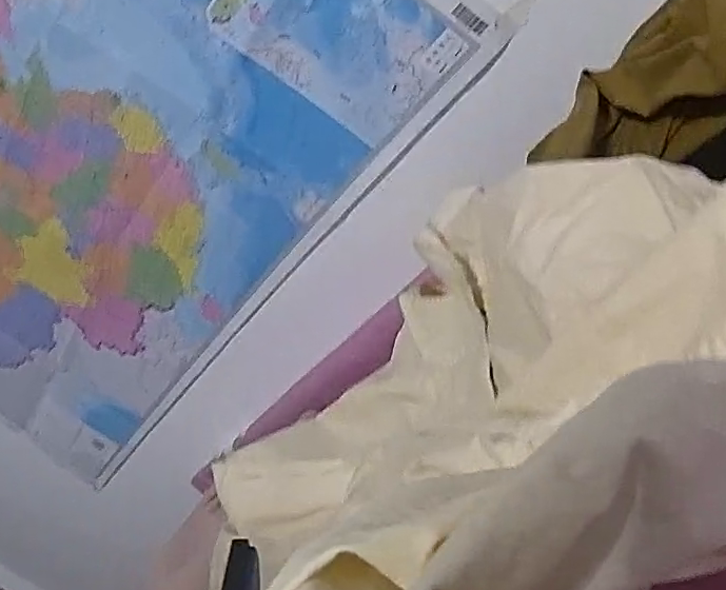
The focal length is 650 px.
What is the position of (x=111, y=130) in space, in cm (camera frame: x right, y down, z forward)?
(-24.2, -17.0, 59.6)

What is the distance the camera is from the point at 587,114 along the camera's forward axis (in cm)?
37.9

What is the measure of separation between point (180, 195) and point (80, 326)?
0.272 meters

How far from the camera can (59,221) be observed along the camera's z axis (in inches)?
26.78

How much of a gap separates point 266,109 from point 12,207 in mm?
350

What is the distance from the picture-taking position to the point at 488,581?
84 mm

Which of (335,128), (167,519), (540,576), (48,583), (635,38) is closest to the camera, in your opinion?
(540,576)

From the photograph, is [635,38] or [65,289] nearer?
[635,38]

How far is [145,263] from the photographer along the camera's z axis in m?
0.695

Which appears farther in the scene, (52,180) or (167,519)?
(167,519)

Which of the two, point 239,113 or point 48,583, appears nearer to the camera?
point 239,113

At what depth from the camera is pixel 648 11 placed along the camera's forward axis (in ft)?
1.392

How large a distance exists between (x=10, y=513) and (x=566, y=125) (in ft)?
4.369

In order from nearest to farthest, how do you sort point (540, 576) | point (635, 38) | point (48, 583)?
1. point (540, 576)
2. point (635, 38)
3. point (48, 583)

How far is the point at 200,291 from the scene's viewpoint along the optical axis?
70.2 centimetres

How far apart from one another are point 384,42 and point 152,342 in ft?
1.538

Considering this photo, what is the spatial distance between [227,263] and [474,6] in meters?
0.364

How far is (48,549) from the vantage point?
1.264 meters

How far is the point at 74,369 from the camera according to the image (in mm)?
838

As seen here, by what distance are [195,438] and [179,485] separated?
135 millimetres

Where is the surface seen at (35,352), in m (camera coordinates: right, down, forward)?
(-0.464, 0.070, 0.841)

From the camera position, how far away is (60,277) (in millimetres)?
736

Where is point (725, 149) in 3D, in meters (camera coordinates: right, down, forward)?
(0.195, -0.085, 0.306)
